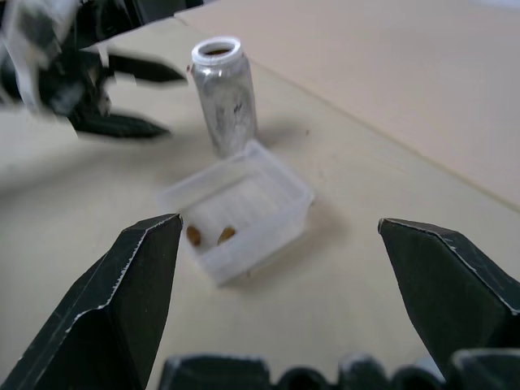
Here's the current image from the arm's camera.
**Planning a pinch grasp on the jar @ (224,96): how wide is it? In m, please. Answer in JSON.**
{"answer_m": 0.052}

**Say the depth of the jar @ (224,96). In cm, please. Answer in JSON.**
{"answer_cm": 29.7}

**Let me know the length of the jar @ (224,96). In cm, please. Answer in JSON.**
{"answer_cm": 11.0}

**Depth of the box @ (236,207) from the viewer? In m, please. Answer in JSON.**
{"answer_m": 0.288}

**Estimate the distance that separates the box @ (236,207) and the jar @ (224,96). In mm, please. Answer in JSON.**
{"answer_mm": 103}

